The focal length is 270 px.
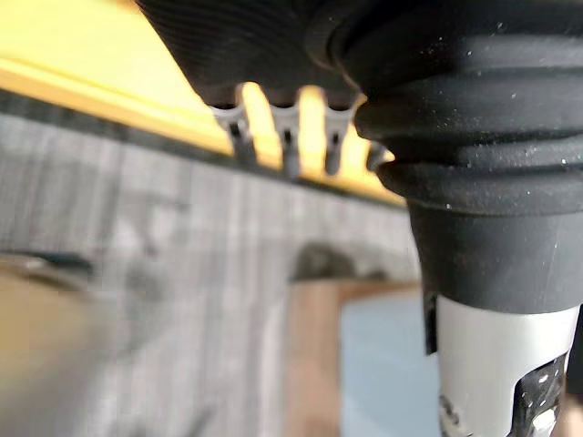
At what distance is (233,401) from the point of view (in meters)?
0.516

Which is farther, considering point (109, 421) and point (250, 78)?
point (109, 421)

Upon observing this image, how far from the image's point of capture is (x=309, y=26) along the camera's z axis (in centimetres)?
6.5

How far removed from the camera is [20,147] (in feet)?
1.310

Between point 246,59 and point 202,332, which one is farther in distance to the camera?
point 202,332

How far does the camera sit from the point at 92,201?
442mm

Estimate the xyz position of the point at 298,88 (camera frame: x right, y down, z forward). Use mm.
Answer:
(-1, -51, 101)

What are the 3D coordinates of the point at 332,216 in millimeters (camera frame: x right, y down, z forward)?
(85, -32, 726)

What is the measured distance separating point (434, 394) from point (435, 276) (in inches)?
13.11

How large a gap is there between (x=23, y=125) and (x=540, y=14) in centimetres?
59.2

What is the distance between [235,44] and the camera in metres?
0.077

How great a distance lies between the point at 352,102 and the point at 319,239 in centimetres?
58.7

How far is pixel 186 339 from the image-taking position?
1.598 ft

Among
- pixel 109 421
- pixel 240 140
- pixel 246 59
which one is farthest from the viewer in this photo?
pixel 109 421

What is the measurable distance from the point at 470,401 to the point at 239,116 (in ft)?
0.437

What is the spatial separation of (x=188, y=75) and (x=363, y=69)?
6.4 centimetres

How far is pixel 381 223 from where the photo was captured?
83.3 centimetres

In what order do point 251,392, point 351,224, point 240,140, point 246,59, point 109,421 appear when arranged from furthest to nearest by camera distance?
point 351,224 → point 251,392 → point 109,421 → point 240,140 → point 246,59

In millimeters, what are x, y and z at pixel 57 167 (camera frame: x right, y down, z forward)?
(-375, -95, 423)

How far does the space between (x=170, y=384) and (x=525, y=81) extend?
22.32 inches

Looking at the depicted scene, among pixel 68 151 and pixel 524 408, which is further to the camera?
pixel 68 151

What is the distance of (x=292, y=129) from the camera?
5.80 inches

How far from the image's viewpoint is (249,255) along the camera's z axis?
580mm
